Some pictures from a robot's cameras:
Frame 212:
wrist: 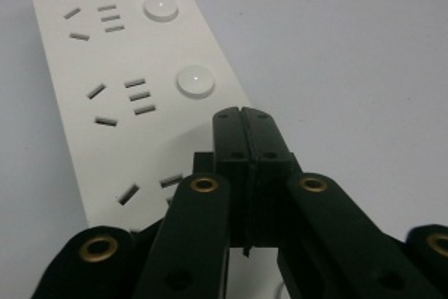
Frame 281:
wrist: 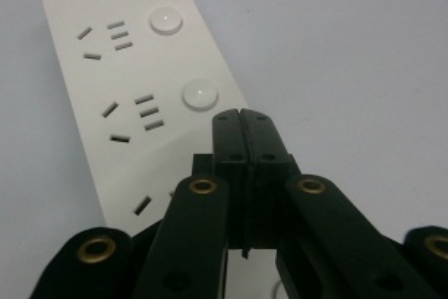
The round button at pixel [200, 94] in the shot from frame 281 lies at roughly 129mm from the camera.
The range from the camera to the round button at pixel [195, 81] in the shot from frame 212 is 121mm.
